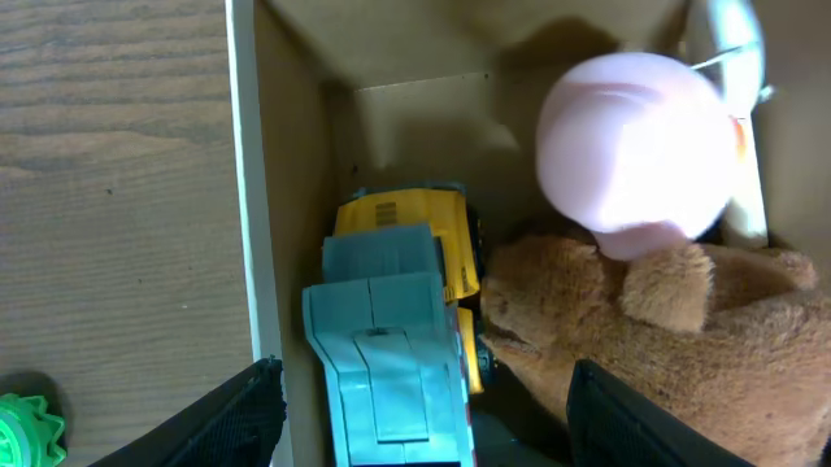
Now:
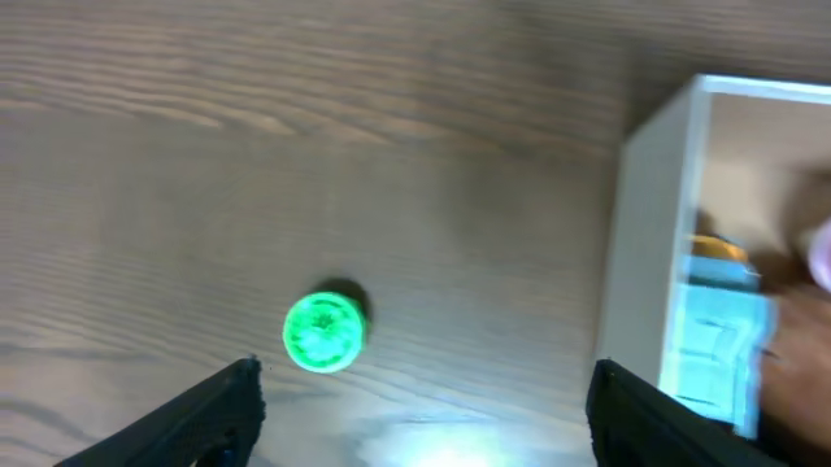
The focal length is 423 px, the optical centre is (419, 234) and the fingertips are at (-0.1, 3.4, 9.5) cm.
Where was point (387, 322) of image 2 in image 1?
[88, 410]
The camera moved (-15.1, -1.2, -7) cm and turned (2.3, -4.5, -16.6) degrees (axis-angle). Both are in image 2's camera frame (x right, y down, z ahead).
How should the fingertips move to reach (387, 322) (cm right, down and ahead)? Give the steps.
Same point in image 1: (88, 410)
Lens distortion: small
With the camera's turn undone = (88, 410) rotated by (-2.3, 4.5, 16.6) degrees = (98, 326)
Shift in x = 98 − 387 = -289 px
Pixels from centre = 98 − 419 = -321 px
Depth = (focal length × move right − pixels from centre × move ahead) ÷ shift = (423 × (-15.1) − (-321) × (-7)) ÷ (-289) = (-6387.3 − 2247) ÷ (-289) = -8634.3 ÷ (-289) = 29.9 cm
Right of the camera = (x − centre x) × depth ÷ focal length = (387 − 419) × 29.9 ÷ 423 = -2.3 cm
Down from the camera = (y − centre y) × depth ÷ focal length = (322 − 234) × 29.9 ÷ 423 = 6.2 cm
Offset = (right, down, depth) − fingertips = (-2.3, 6.2, 29.9) − (-0.1, 3.4, 9.5) = (-2.2, 2.8, 20.4) cm
Is that point where the fingertips would close? no
